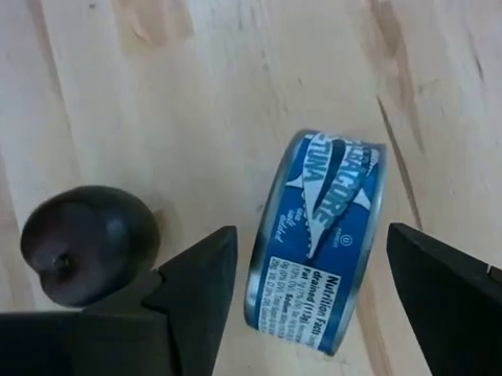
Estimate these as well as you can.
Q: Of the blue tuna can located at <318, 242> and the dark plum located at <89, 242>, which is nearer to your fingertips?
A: The blue tuna can.
